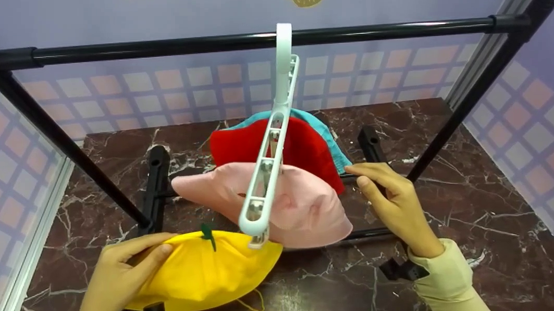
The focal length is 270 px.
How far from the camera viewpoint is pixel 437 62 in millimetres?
804

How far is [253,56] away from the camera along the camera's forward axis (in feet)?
2.337

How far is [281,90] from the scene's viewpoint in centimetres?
33.4

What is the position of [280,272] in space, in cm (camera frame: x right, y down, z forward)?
(0.8, 23.8, 54.5)

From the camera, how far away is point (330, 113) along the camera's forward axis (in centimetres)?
85.5

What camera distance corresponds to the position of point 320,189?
378 mm

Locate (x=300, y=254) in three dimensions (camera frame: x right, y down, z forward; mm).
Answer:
(51, 210, 570)

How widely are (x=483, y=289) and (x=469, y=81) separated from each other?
1.924ft

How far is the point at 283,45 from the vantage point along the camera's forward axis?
11.25 inches

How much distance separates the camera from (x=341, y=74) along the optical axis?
2.585 ft

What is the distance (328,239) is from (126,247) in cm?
32.2

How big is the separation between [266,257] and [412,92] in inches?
28.26

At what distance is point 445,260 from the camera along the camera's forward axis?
13.79 inches

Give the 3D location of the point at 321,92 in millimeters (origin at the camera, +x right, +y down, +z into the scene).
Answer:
(132, -185, 822)

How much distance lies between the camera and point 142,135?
0.788 m
